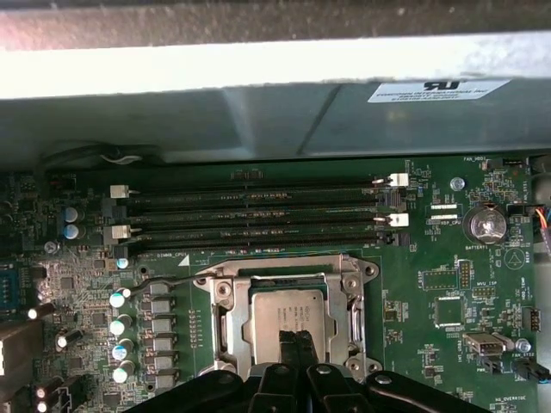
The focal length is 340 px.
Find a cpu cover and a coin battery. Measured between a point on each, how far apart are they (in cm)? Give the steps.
Cpu cover: pixel (227, 321), depth ≈ 18.2 cm
Coin battery: pixel (484, 226), depth ≈ 18.6 cm
Offset across the image ≈ 14.9 cm
Depth offset = 18.6 - 18.2 = 0.4 cm
Straight-line distance = √(offset across the image² + depth offset²) = √(14.9² + 0.4²) = 14.9 cm
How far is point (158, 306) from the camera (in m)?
0.181
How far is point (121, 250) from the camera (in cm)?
16.8
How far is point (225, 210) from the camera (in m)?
0.187
